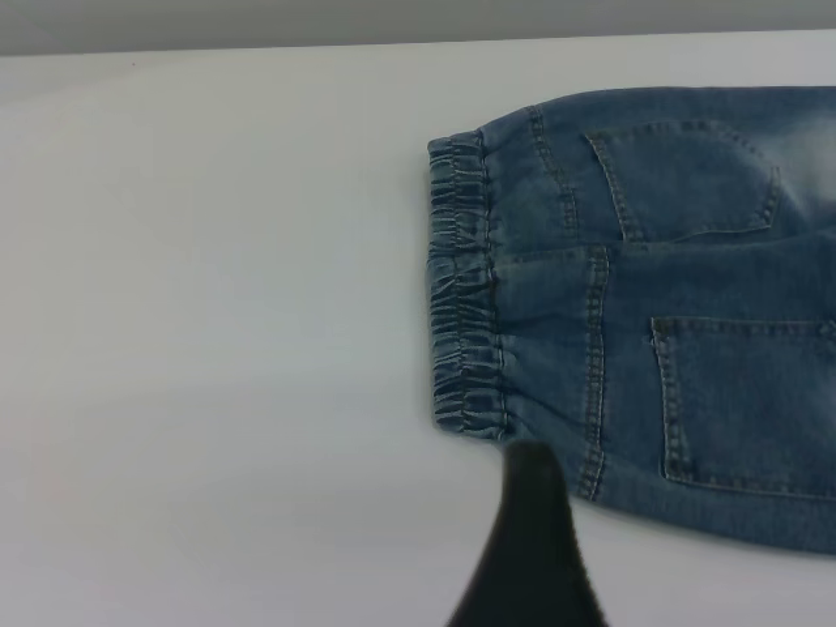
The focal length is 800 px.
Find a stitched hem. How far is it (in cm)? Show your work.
Pixel: (468, 399)
Endpoints: (429, 289), (495, 284)
Span in pixels = √((495 − 429)² + (289 − 284)²) = 66 px
Physical span ≈ 4.4 cm
Distance = focal length × physical span / span in pixels = 800 × 4.4 / 66 = 53.3 cm
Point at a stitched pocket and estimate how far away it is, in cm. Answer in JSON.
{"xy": [747, 385], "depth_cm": 49.5}
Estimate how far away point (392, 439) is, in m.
0.483
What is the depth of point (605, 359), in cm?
50.5
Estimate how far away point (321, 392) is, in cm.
50.2
